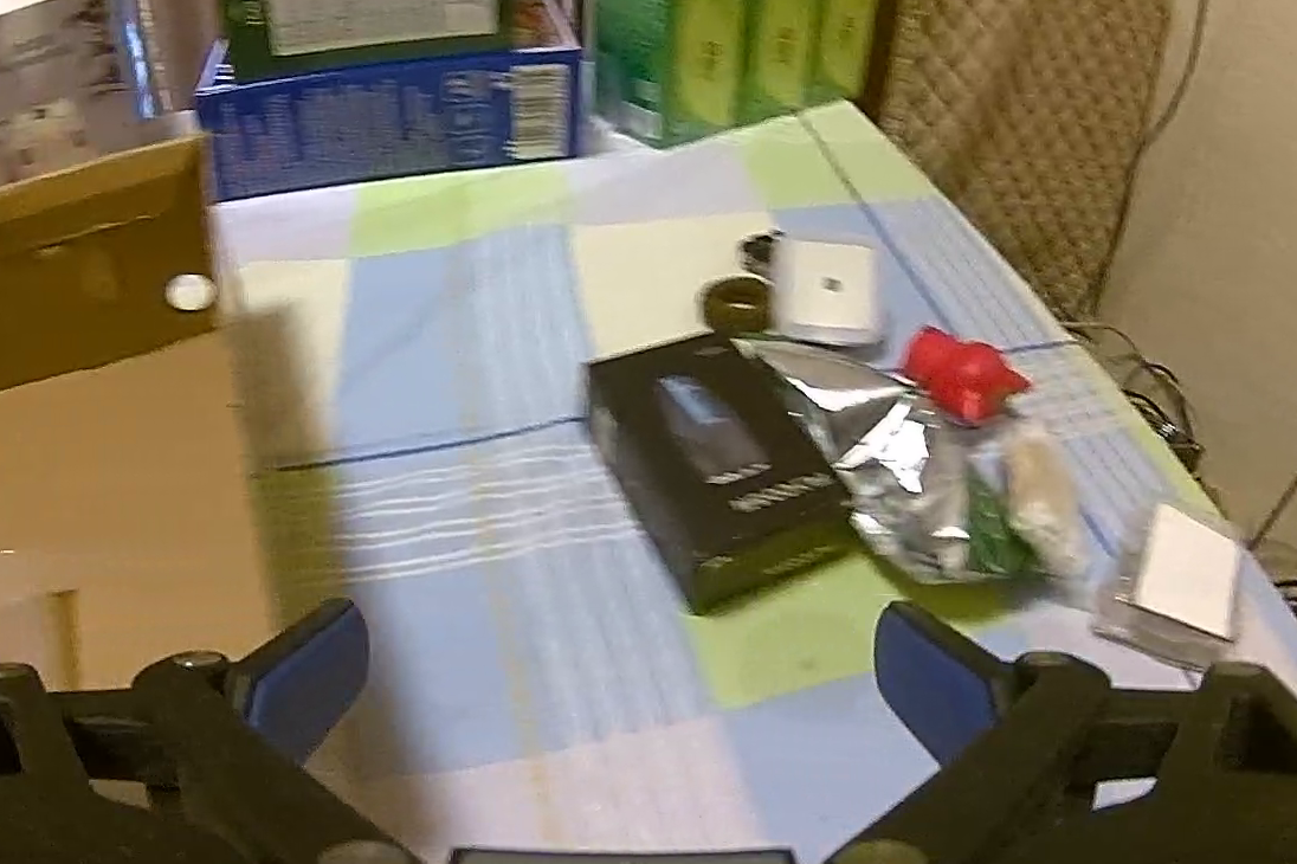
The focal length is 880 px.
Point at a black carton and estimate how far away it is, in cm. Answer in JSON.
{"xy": [708, 466], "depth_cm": 37.8}
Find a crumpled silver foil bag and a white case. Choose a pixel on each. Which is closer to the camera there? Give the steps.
Crumpled silver foil bag: pixel (868, 455), depth ≈ 41.2 cm
White case: pixel (832, 289), depth ≈ 49.0 cm
Compare the depths: 41.2 < 49.0
Closer to the camera: crumpled silver foil bag
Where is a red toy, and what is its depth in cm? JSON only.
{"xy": [962, 372], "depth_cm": 44.4}
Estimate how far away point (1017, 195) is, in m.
0.940
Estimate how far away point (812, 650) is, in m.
0.361
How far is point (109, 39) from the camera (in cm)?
50.4
